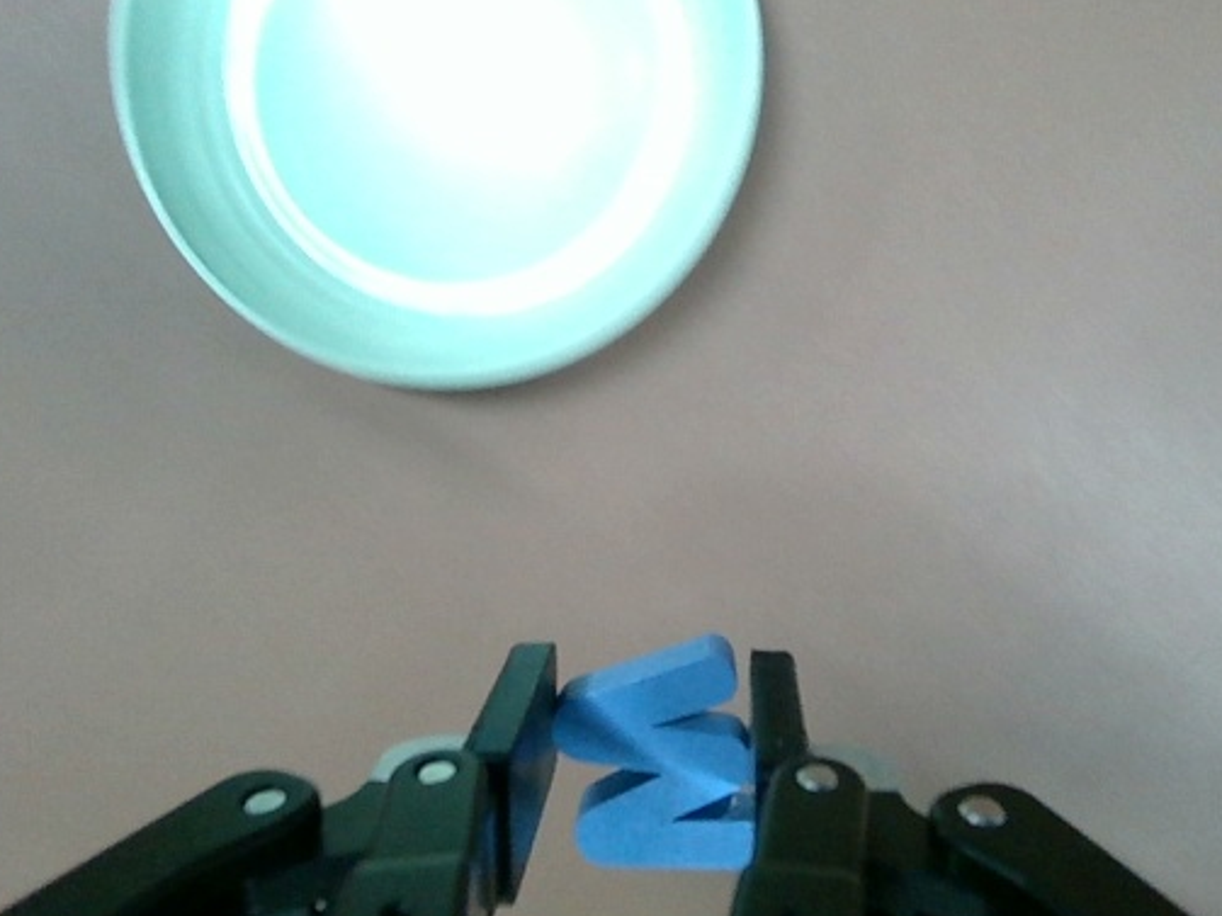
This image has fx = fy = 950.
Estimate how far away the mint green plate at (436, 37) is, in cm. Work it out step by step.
Real span ≈ 19.9 cm
Opposite edges: (115, 85), (761, 85)
Span in pixels = 761 - 115 = 646 px
Distance from the camera = focal length × real span / span in pixels = 950 × 19.9 / 646 = 29.3 cm
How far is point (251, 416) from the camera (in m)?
0.321
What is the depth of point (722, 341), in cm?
31.6
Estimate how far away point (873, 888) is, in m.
0.106
